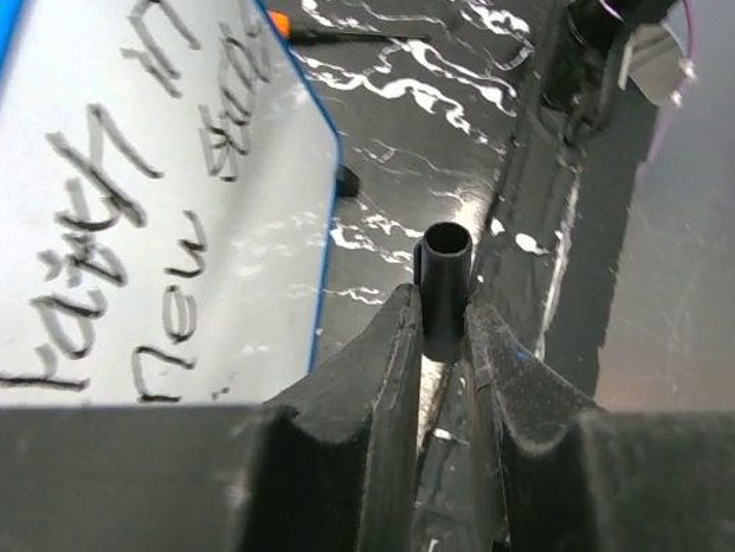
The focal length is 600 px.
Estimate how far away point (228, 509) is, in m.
0.032
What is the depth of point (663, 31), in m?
0.594
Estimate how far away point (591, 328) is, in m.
0.501
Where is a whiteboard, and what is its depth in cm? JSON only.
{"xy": [128, 267], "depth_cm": 20.8}
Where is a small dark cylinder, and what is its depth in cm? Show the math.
Location: (442, 259)
Edges: (420, 292), (468, 292)
Size in the image = 468 - 420 = 48 px
Physical size ≈ 1.1 cm
Depth = focal length × physical size / size in the image = 600 × 1.1 / 48 = 13.8 cm
